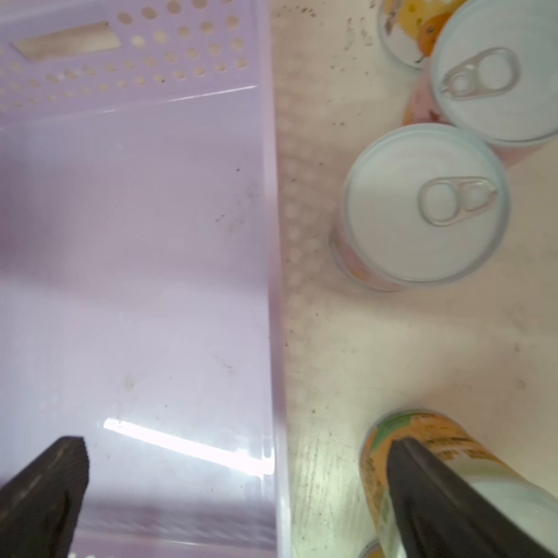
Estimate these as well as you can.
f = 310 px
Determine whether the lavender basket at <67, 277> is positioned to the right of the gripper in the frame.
No.

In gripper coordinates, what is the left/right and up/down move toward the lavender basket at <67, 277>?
Left by 14.5cm and down by 2.6cm.

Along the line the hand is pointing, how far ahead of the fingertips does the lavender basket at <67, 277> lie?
16.5cm.

